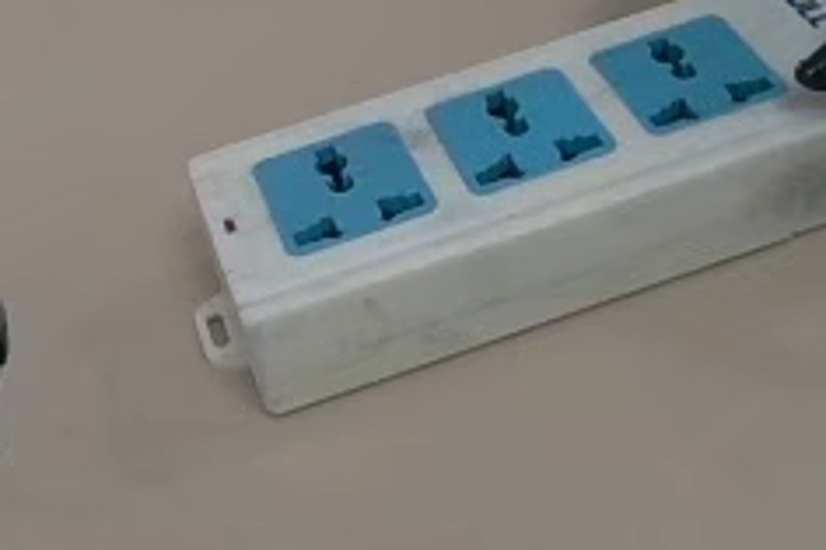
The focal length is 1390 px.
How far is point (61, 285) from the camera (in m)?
0.32
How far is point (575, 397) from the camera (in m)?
0.28
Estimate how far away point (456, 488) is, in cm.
26.9
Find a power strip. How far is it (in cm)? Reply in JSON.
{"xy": [411, 225], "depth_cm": 27.3}
